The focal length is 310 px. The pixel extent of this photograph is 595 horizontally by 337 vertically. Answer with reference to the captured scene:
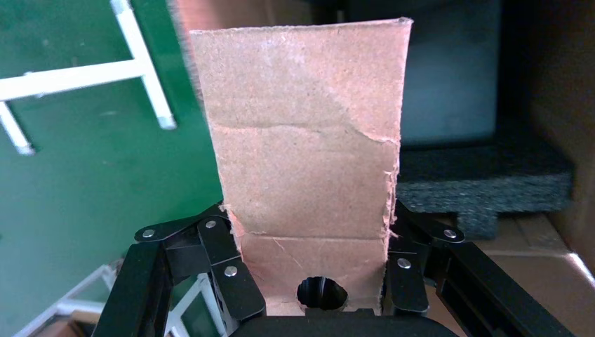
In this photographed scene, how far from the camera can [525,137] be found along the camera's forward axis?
0.377 m

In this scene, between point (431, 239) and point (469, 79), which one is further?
point (469, 79)

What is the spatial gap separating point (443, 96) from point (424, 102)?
2.2 centimetres

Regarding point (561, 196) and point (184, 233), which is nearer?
point (184, 233)

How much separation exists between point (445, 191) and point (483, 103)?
11.3cm

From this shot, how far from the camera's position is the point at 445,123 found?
0.385 metres

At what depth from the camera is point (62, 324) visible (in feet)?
5.203

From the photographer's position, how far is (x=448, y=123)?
1.262 feet

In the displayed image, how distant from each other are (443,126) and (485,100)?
0.054m

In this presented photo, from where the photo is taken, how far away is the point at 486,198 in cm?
36.5

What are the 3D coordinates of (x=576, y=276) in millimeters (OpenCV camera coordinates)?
(301, 113, 328)

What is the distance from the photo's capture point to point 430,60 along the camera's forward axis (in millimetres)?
355

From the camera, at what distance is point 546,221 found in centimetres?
37.9

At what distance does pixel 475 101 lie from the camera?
1.190 feet

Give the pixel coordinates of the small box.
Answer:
(302, 140)

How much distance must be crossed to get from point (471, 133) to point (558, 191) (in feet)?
0.364

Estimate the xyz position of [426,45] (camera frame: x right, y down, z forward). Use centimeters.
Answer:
(14.8, -14.5, 34.9)
